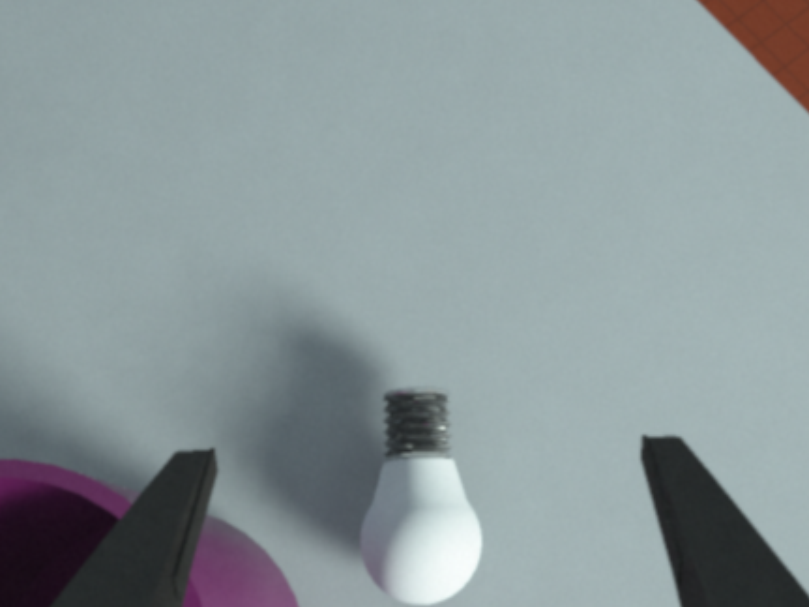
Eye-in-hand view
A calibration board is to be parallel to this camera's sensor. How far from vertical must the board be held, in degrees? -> ~74 deg.
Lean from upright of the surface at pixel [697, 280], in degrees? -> ~90 deg.
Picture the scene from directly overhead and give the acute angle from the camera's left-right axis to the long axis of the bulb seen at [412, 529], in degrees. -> ~89 deg.
